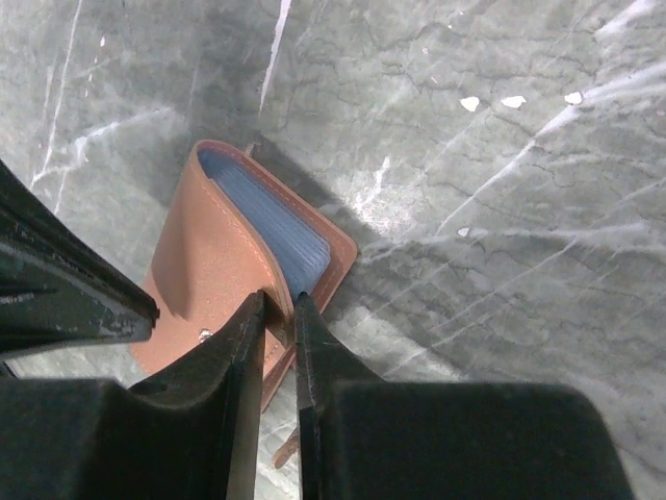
Q1. How much farther forward along the gripper's axis is the wallet @ <249, 240> than the fingertips? Reply in plain English.
A1. Along where the gripper points, the separation between its tips and the wallet @ <249, 240> is 1.5 centimeters.

Q2. Where does the wallet @ <249, 240> sit, left or right, with respect to the gripper? Reply in plain English.
A2. The side of the gripper that the wallet @ <249, 240> is on is the left.

